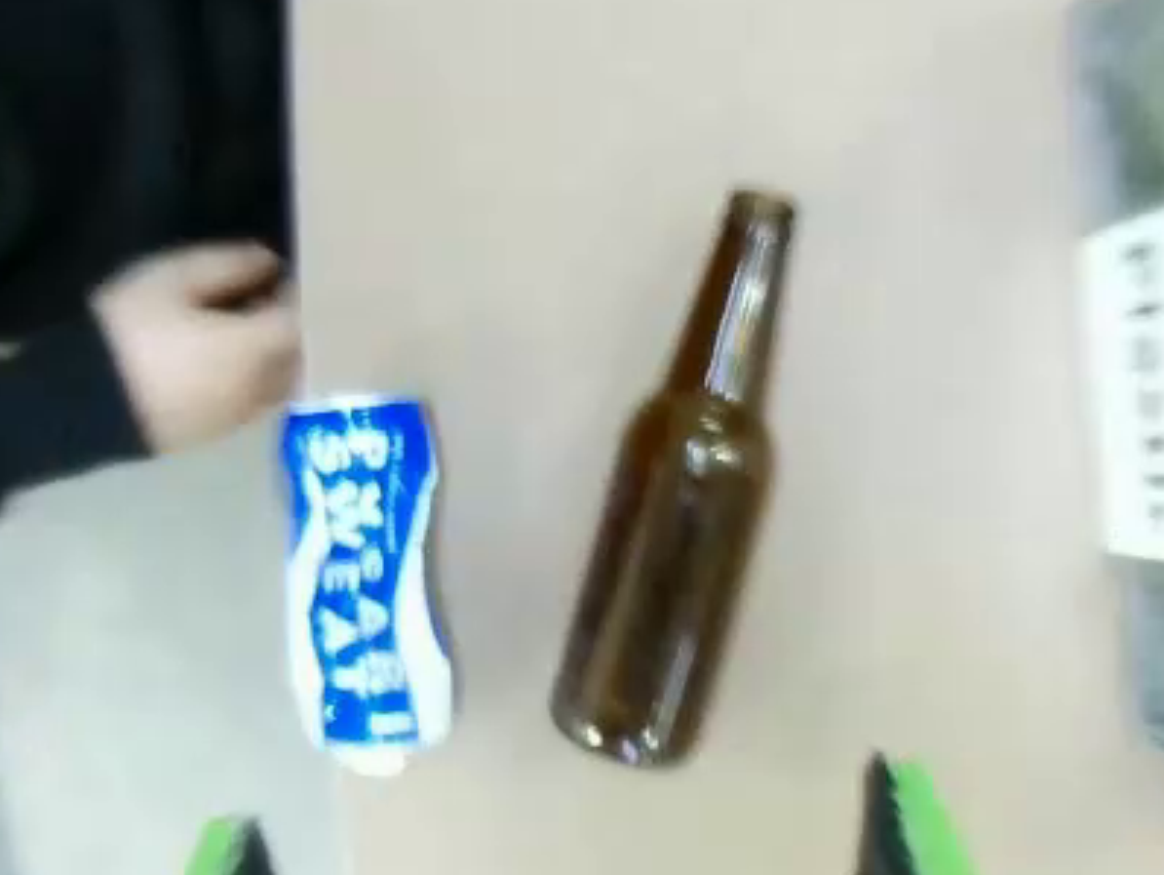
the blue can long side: 135 mm
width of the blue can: 50 mm
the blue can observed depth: 368 mm
